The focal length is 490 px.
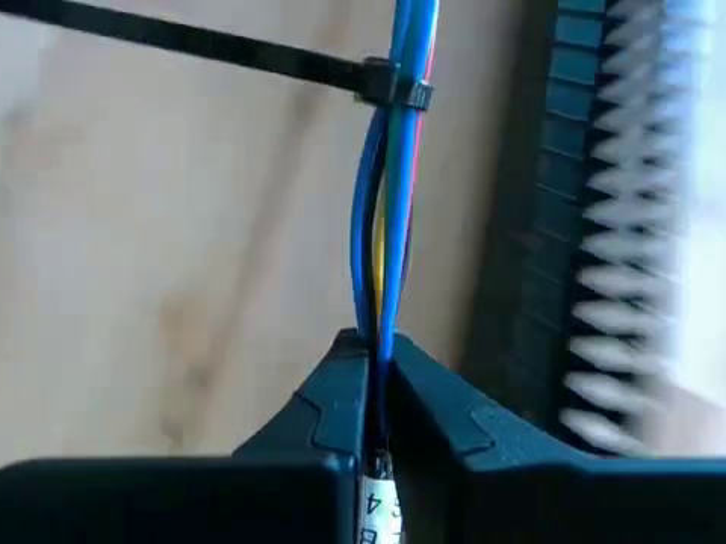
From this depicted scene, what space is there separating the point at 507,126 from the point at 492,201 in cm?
3.7

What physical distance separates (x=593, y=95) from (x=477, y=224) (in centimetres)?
9.3

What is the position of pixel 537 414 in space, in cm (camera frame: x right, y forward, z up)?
(7.1, 20.6, -5.9)

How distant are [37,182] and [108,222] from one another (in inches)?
1.04

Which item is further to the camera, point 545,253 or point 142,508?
point 545,253

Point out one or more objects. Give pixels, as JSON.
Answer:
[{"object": "black zip tie", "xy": [392, 83]}]

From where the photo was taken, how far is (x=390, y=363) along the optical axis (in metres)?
0.09

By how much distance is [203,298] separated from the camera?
0.17 metres

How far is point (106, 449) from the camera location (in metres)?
0.15

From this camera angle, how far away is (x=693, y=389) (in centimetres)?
23.4

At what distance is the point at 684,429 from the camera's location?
9.06 inches

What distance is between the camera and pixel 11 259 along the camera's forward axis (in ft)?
0.50

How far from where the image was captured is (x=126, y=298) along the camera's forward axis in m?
0.16

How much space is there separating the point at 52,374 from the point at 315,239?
0.332ft

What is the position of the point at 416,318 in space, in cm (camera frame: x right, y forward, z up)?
(2.1, 19.7, -1.8)

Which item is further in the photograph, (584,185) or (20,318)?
(584,185)

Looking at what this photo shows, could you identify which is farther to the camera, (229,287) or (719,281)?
(719,281)

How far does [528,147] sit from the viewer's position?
0.741ft
